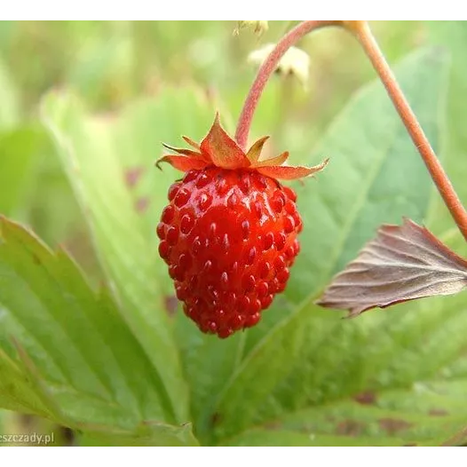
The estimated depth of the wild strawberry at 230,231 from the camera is 104 millimeters.
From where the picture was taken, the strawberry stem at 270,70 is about 104 millimeters away.
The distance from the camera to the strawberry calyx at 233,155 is 103 millimeters.
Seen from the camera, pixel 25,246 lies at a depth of 111 millimeters.
